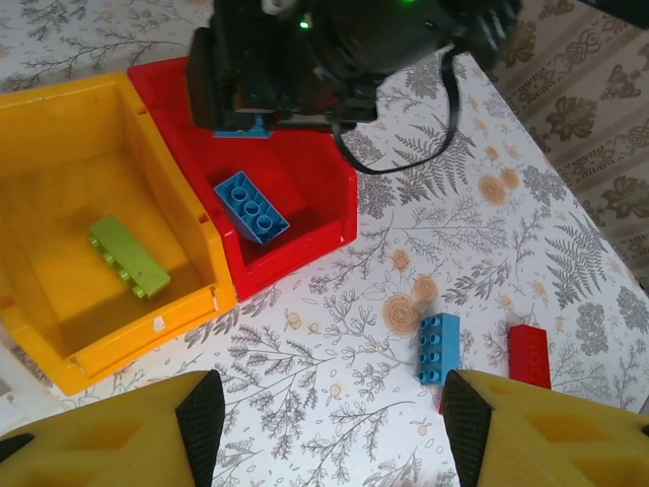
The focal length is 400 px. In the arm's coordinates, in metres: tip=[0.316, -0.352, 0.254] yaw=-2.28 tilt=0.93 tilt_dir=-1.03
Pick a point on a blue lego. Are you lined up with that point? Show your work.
Blue lego: pixel (438, 348)
Where the gripper would land if lowered vertically: (216, 408)
Error right in the image ≈ 0.185 m
Error up in the image ≈ 0.048 m
Image right, in the arm's axes = (cos(yaw), sin(yaw)) = (cos(-2.28), sin(-2.28)) = (-0.651, -0.759)
Image up, in the arm's axes = (-sin(yaw), cos(yaw)) = (0.759, -0.651)
Move = error right × image right + error up × image up = 0.185 × (-0.651, -0.759) + 0.048 × (0.759, -0.651) = (-0.084, -0.172) m
New position = tip + move = (0.316, -0.352) + (-0.084, -0.172) = (0.232, -0.524) m
Distance to move = √((-0.084)² + (-0.172)²) = 0.191 m
Lined up (within 0.02 m)? 0.191 ≥ 0.02, so no
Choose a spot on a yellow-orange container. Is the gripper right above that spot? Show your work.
Yellow-orange container: pixel (142, 325)
Where the gripper would land if lowered vertically: (216, 408)
Error right in the image ≈ -0.057 m
Error up in the image ≈ 0.049 m
Image right, in the arm's axes = (cos(yaw), sin(yaw)) = (cos(-2.28), sin(-2.28)) = (-0.651, -0.759)
Image up, in the arm's axes = (-sin(yaw), cos(yaw)) = (0.759, -0.651)
Move = error right × image right + error up × image up = -0.057 × (-0.651, -0.759) + 0.049 × (0.759, -0.651) = (0.074, 0.011) m
New position = tip + move = (0.316, -0.352) + (0.074, 0.011) = (0.390, -0.341) m
Distance to move = √(0.074² + 0.011²) = 0.075 m
Lined up (within 0.02 m)? 0.075 ≥ 0.02, so no
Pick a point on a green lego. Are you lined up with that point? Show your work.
Green lego: pixel (129, 256)
Where the gripper would land if lowered vertically: (216, 408)
Error right in the image ≈ -0.073 m
Error up in the image ≈ 0.098 m
Image right, in the arm's axes = (cos(yaw), sin(yaw)) = (cos(-2.28), sin(-2.28)) = (-0.651, -0.759)
Image up, in the arm's axes = (-sin(yaw), cos(yaw)) = (0.759, -0.651)
Move = error right × image right + error up × image up = -0.073 × (-0.651, -0.759) + 0.098 × (0.759, -0.651) = (0.122, -0.008) m
New position = tip + move = (0.316, -0.352) + (0.122, -0.008) = (0.438, -0.360) m
Distance to move = √(0.122² + (-0.008)²) = 0.122 m
Lined up (within 0.02 m)? 0.122 ≥ 0.02, so no
